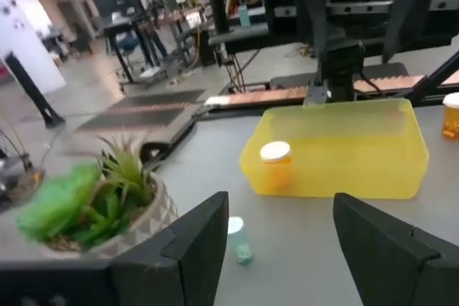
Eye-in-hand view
1. Find the left/right offset of the yellow bin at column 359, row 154 relative to the tips of the gripper. [inches]
right: 6.4
2. How far forward must the end effector still travel before its fingertips come level with the yellow bin (inches)?
13.5
